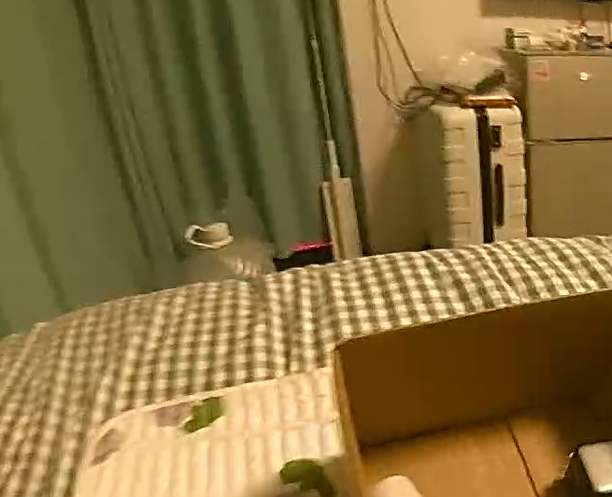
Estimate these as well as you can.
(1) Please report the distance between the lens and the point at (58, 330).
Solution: about 633 millimeters
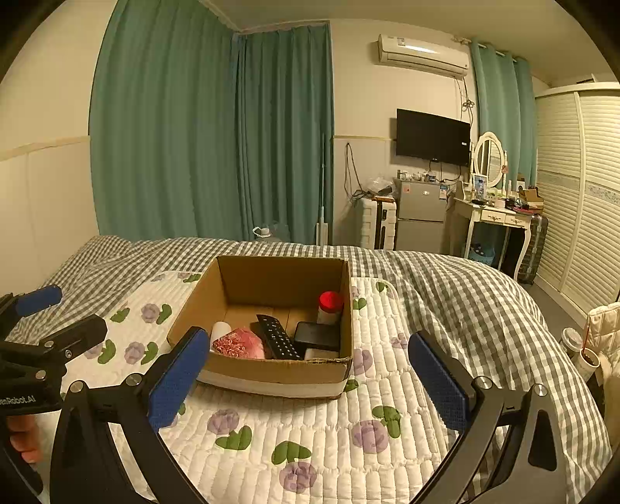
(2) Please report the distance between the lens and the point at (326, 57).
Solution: about 1658 millimeters
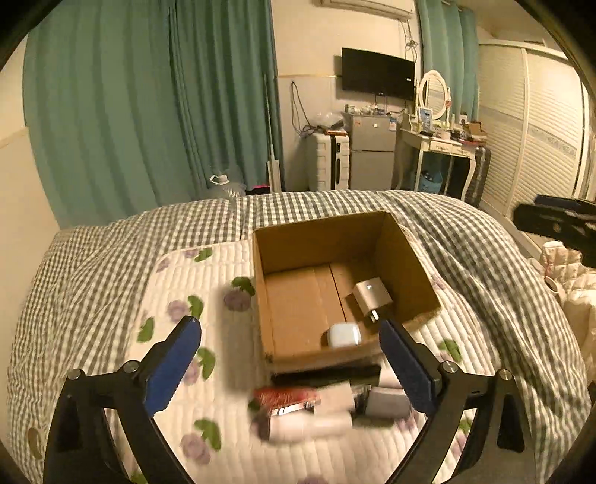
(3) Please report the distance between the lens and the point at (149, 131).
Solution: about 1211 millimeters
